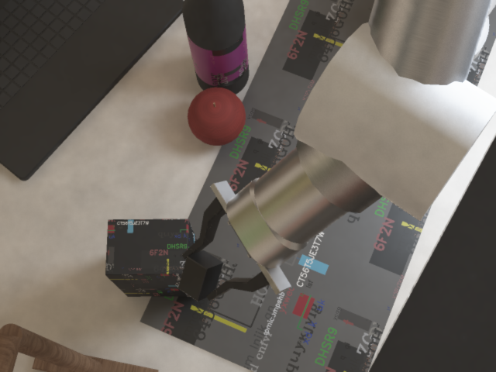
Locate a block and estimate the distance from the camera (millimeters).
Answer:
(200,275), 776 millimeters

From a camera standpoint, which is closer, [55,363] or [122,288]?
[55,363]

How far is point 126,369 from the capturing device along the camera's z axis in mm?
1062

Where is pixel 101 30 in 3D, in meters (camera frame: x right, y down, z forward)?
(-0.212, -0.226, 1.206)

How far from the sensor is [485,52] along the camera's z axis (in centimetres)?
118.6

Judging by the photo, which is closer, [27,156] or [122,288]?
[122,288]

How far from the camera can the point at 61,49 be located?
1.20m

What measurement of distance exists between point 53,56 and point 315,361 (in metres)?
0.57

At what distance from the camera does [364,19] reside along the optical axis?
120.8 centimetres

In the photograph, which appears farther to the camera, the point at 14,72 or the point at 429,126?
the point at 14,72

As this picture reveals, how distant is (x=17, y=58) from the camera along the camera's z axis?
3.929 ft

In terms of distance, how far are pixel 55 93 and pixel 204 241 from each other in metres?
0.50

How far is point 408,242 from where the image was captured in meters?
1.11

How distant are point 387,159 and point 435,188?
41 millimetres

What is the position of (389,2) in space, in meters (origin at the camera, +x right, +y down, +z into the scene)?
(0.104, -0.135, 0.611)

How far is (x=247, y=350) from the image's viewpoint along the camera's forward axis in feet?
3.52

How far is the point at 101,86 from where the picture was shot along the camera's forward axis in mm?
1180

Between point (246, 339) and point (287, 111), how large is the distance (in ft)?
1.06
